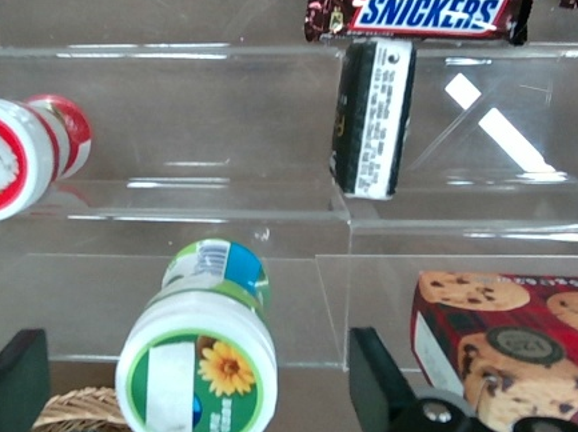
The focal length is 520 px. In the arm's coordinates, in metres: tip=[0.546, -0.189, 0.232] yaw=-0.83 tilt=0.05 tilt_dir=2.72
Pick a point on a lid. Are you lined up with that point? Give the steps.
Lid: pixel (195, 407)
Going straight down, the gripper lands at: (207, 304)
Error right in the image: about -0.004 m
Error up in the image: about -0.031 m
Image right, in the arm's axes = (cos(yaw), sin(yaw)) = (cos(-0.83), sin(-0.83)) = (0.675, -0.738)
Image up, in the arm's axes = (-sin(yaw), cos(yaw)) = (0.738, 0.675)
Move = error right * image right + error up * image up = -0.004 * (0.675, -0.738) + (-0.031) * (0.738, 0.675) = (-0.026, -0.018) m
Target = tip + move = (0.546, -0.189) + (-0.026, -0.018) = (0.520, -0.207) m
Length of the move = sqrt((-0.026)^2 + (-0.018)^2) = 0.032 m
Lined up (within 0.02 m)? 0.032 >= 0.02, so no
